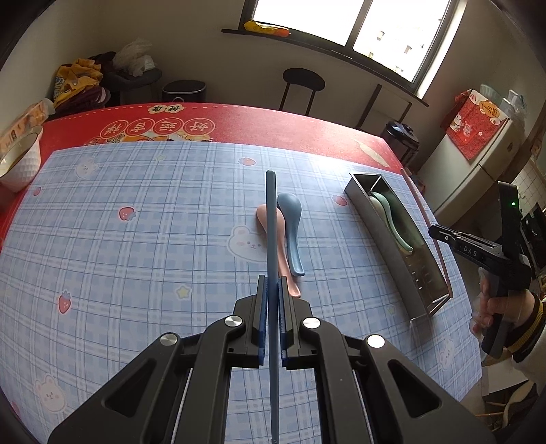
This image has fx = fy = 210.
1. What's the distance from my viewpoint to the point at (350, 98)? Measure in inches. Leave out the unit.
44.5
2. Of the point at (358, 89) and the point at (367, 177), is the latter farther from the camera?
No.
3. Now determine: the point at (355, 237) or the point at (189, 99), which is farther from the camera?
point at (189, 99)
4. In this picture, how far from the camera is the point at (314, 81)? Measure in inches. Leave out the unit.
37.5
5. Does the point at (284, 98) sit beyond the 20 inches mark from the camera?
Yes.
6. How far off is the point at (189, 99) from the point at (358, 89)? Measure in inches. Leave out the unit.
40.7
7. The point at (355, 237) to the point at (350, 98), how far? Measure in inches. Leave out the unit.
49.1
